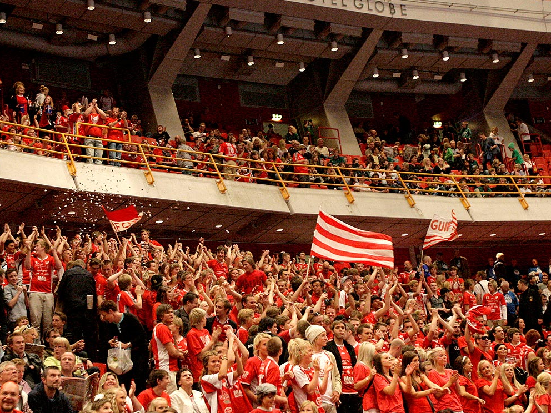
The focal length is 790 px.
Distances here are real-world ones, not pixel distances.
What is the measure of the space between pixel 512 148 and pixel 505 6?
4.49 m

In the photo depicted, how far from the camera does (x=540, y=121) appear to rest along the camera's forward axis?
29.9 meters

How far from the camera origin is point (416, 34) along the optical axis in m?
24.4

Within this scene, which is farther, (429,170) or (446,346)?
(429,170)

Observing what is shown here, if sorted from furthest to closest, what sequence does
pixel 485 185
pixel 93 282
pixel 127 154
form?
pixel 485 185 → pixel 127 154 → pixel 93 282

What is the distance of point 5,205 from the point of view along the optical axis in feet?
54.1

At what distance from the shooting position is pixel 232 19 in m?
21.9

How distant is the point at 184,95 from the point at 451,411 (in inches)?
747

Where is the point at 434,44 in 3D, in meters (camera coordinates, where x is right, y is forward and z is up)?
(5.09, 25.20, 5.20)

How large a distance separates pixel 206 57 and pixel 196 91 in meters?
1.70

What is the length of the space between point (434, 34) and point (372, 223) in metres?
7.20

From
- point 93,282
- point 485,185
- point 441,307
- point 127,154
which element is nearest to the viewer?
point 93,282

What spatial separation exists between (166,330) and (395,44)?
18.0 meters

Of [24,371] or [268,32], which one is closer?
[24,371]

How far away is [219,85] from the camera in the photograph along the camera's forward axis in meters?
26.5

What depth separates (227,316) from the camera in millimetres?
9369

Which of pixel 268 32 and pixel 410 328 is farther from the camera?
pixel 268 32

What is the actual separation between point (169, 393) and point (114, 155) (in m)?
11.5

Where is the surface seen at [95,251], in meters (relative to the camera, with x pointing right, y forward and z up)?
(-2.84, 12.32, -0.70)

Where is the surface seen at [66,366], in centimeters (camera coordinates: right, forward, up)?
(-196, 736, -151)

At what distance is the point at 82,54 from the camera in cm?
2275

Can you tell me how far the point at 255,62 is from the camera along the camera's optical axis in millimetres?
25412

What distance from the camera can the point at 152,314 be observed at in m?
10.3
